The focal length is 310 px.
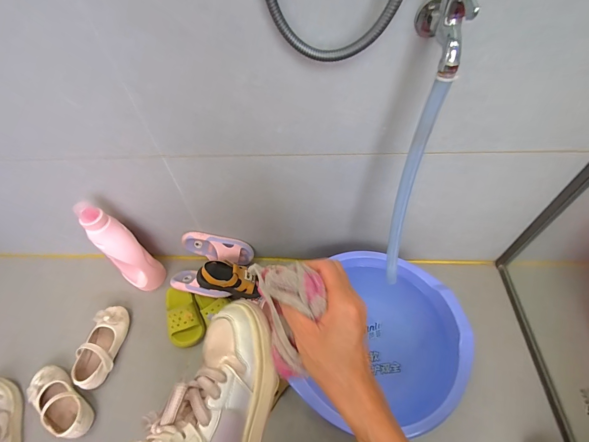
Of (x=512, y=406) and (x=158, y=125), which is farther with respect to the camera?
(x=512, y=406)

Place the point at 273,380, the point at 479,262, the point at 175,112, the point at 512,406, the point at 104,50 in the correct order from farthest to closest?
1. the point at 479,262
2. the point at 512,406
3. the point at 175,112
4. the point at 104,50
5. the point at 273,380

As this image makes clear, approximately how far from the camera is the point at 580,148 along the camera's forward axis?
0.541 m

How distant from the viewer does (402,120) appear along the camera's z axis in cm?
50.6

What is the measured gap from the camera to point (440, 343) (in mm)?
608

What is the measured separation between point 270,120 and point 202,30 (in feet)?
0.513

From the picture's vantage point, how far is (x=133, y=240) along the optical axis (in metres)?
0.732

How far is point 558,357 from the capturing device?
62.9 cm

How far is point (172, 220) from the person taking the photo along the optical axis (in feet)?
2.499

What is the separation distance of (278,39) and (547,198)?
627 mm

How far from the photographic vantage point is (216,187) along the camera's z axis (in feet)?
2.183

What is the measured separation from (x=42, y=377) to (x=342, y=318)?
76.9 cm

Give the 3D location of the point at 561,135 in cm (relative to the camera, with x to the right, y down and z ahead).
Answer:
(45.6, -14.6, 52.5)

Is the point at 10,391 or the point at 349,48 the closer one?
the point at 349,48

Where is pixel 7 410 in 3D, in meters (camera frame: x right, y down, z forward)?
(-0.601, 0.398, 0.644)

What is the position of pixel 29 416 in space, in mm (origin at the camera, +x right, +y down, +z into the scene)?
(-580, 428, 672)

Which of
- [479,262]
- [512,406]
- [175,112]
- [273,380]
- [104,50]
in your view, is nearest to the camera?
[273,380]

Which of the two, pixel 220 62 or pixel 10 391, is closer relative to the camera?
pixel 220 62

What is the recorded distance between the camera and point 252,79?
0.463 m

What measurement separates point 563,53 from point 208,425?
0.616m

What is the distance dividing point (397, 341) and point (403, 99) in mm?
509

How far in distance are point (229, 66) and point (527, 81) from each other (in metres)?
0.444

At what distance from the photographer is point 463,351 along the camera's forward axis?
56.3 centimetres
